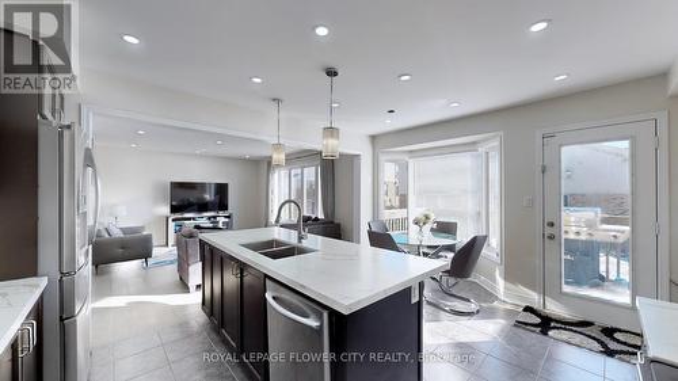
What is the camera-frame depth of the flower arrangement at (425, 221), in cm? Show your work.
Edge pixels: (412, 221), (435, 221)
True size across the view ≈ 34.1 cm
Size in pixels = 435 − 412 = 23 px
Focal length ≈ 270 px
Depth = focal length × true size / size in pixels = 270 × 34.1 / 23 = 400.3 cm
